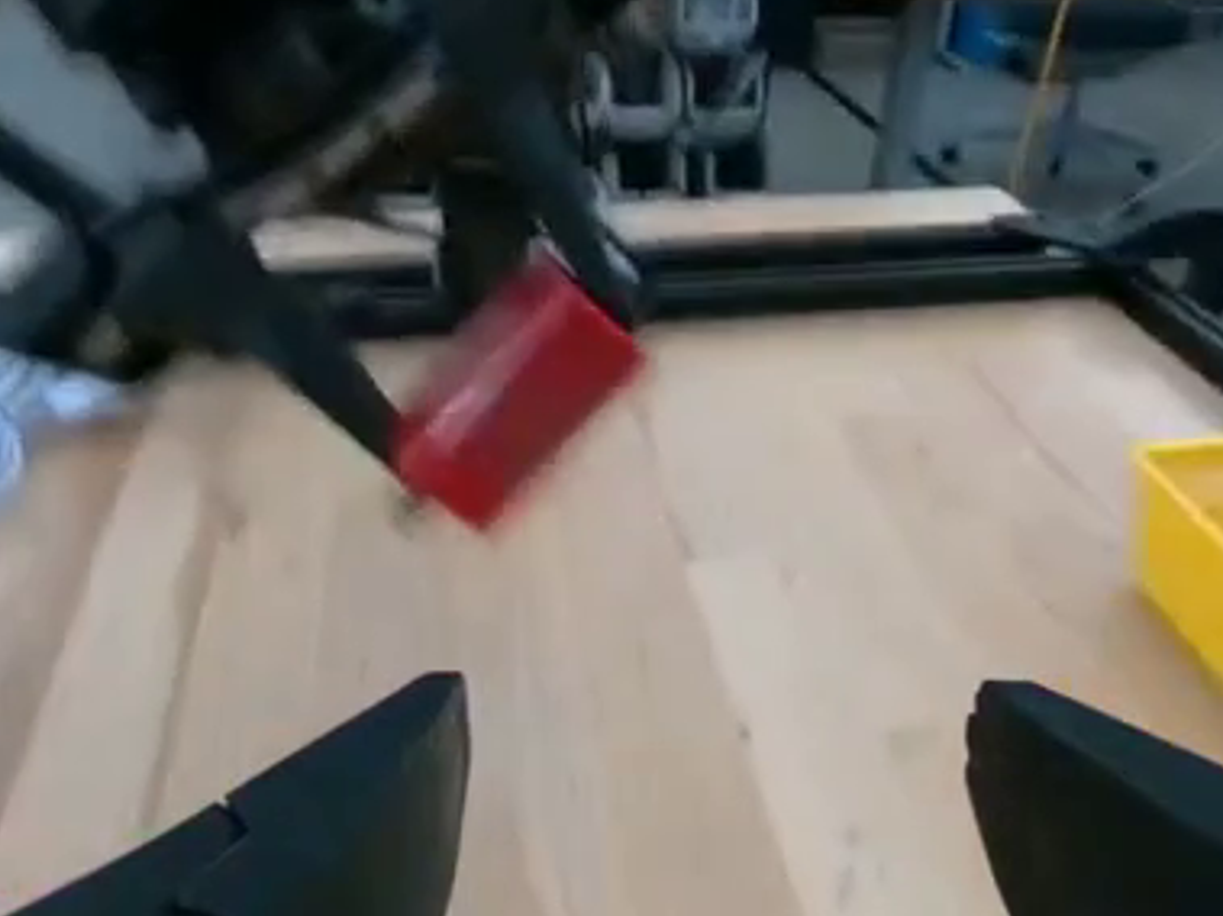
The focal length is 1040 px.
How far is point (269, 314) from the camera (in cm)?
23.7
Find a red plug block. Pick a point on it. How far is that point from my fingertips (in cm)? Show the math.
Where the fingertips would meet: at (713, 712), depth ≈ 10.9 cm
Red plug block: at (537, 362), depth ≈ 21.8 cm
Ahead = object depth - fingertip depth = 21.8 - 10.9 = 10.9 cm
Right of the fingertips ≈ -2.6 cm
Down from the fingertips ≈ -5.5 cm
Distance = √(ahead² + right² + down²) = √(10.9² + (-2.6)² + (-5.5)²) = 12.5 cm
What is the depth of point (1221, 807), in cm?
7.2
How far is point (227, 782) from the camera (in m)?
0.329
